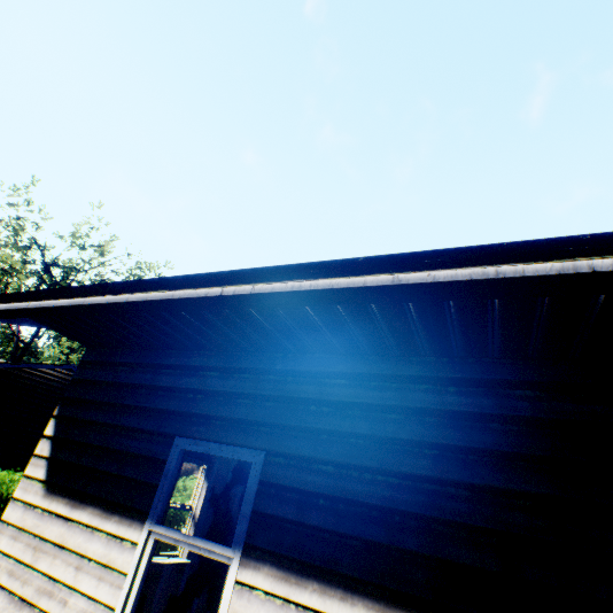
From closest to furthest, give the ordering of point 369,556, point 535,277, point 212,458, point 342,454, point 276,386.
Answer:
point 535,277
point 369,556
point 342,454
point 276,386
point 212,458

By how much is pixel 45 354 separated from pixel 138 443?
72952 millimetres

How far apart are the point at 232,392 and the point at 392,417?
1569mm

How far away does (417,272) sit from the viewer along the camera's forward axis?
76.7 inches

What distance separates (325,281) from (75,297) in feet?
7.92

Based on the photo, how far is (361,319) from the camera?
267cm

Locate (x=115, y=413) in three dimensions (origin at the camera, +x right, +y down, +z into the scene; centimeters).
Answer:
(-215, 121, 405)

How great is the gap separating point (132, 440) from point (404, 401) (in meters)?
2.81

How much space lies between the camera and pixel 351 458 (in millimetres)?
2785

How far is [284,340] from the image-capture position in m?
3.30

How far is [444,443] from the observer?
8.49ft

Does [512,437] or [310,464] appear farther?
[310,464]

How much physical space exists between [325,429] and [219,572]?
5801 mm

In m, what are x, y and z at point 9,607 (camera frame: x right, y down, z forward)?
(-2.79, 2.83, 3.30)

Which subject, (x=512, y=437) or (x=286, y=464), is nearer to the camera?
(x=512, y=437)

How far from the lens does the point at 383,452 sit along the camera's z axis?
2.72 meters

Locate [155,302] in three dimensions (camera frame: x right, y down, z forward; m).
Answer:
(-1.16, -0.02, 2.81)

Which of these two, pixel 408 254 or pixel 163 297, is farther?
pixel 163 297

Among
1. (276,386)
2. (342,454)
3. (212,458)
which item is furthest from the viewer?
(212,458)

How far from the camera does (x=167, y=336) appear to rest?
386cm

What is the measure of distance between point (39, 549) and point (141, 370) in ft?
6.39

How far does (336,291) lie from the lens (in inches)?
84.4

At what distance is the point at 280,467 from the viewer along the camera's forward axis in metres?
2.97
